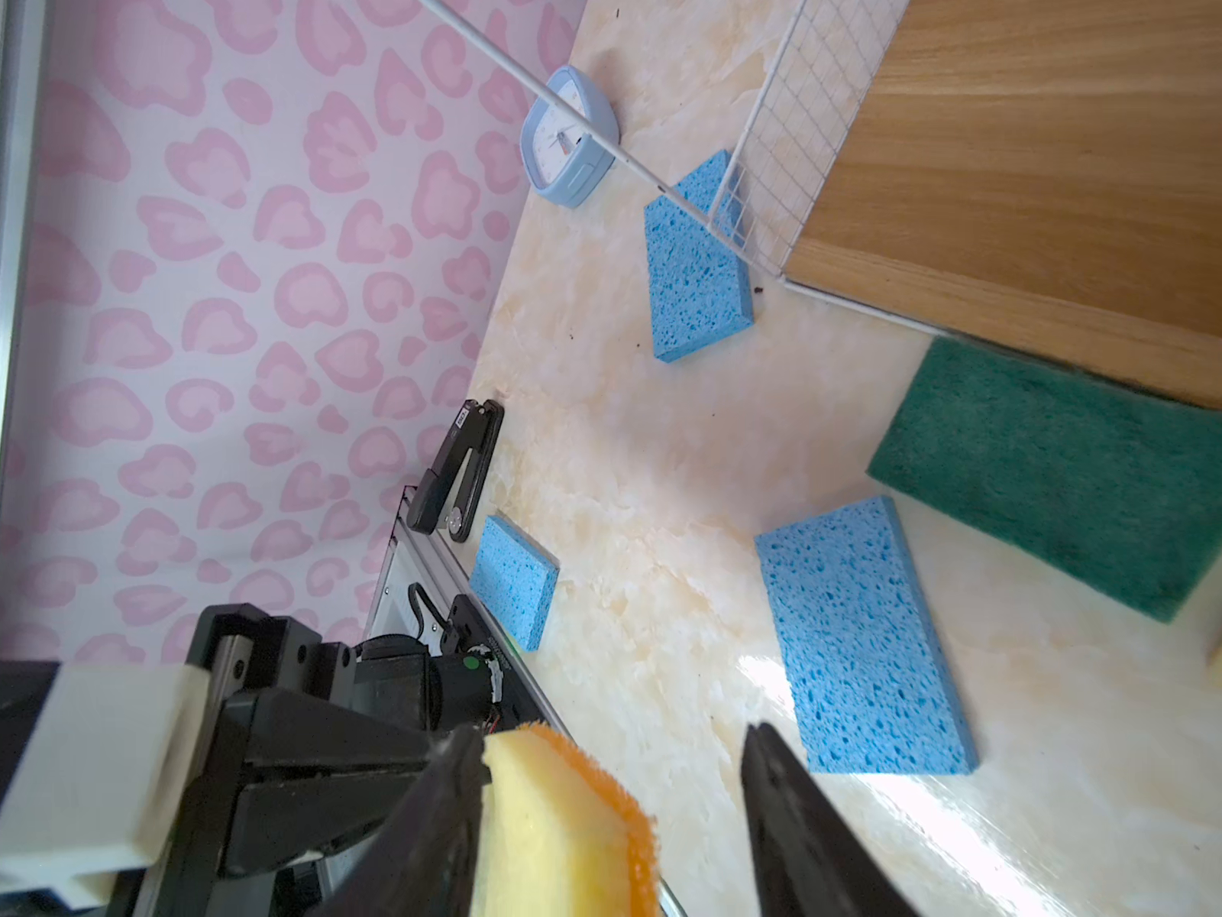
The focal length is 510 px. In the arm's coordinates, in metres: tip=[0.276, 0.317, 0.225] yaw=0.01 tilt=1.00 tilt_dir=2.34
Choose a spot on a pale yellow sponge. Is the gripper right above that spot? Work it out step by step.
Pale yellow sponge: pixel (564, 861)
Where the gripper would land: (950, 645)
Offset right in the picture ≈ -0.012 m
Offset up in the picture ≈ -0.021 m
Picture right, in the arm's axes = (cos(yaw), sin(yaw)) = (cos(0.01), sin(0.01)) = (1.000, 0.010)
Picture up, in the arm's axes = (-sin(yaw), cos(yaw)) = (-0.010, 1.000)
Move = offset right · picture right + offset up · picture up = -0.012 · (1.000, 0.010) + (-0.021) · (-0.010, 1.000) = (-0.012, -0.021) m
Target = tip + move = (0.276, 0.317) + (-0.012, -0.021) = (0.264, 0.296) m
Length of the move = √((-0.012)² + (-0.021)²) = 0.024 m
Lined up (within 0.02 m)? 0.024 ≥ 0.02, so no
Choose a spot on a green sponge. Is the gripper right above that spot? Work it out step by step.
Green sponge: pixel (1114, 479)
Where the gripper would land: (950, 645)
Offset right in the picture ≈ 0.065 m
Offset up in the picture ≈ 0.063 m
Picture right, in the arm's axes = (cos(yaw), sin(yaw)) = (cos(0.01), sin(0.01)) = (1.000, 0.010)
Picture up, in the arm's axes = (-sin(yaw), cos(yaw)) = (-0.010, 1.000)
Move = offset right · picture right + offset up · picture up = 0.065 · (1.000, 0.010) + 0.063 · (-0.010, 1.000) = (0.064, 0.064) m
Target = tip + move = (0.276, 0.317) + (0.064, 0.064) = (0.340, 0.381) m
Length of the move = √(0.064² + 0.064²) = 0.091 m
Lined up (within 0.02 m)? 0.091 ≥ 0.02, so no
